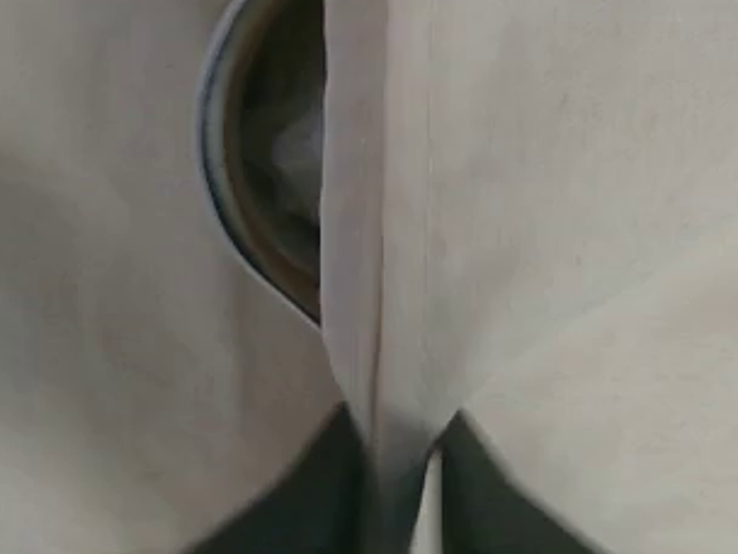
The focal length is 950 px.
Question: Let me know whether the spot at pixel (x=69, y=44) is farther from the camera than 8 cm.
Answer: yes

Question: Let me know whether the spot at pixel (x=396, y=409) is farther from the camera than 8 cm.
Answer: yes

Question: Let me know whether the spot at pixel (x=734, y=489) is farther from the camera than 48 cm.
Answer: no

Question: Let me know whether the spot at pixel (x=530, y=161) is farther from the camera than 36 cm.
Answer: no

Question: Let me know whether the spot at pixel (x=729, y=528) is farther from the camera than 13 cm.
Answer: yes

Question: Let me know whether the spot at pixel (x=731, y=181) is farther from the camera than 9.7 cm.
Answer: yes

